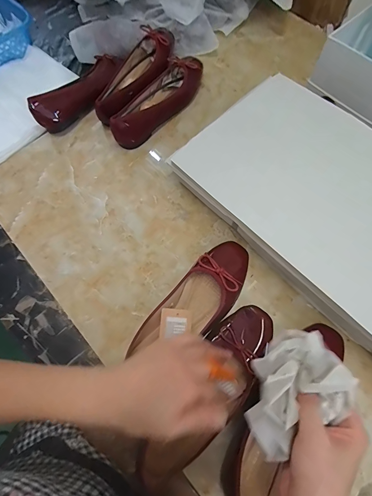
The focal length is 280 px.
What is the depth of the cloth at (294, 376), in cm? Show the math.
Opposite edges: (250, 433), (345, 366)
True span ≈ 10.8 cm
Span in pixels = √((345 − 250)² + (433 − 366)²) = 116 px
Depth = focal length × true span / span in pixels = 280 × 10.8 / 116 = 26.1 cm
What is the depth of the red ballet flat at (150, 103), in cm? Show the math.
Opposite edges: (117, 143), (201, 61)
True span ≈ 22.6 cm
Span in pixels = √((201 − 117)² + (143 − 61)²) = 117 px
Depth = focal length × true span / span in pixels = 280 × 22.6 / 117 = 54.1 cm
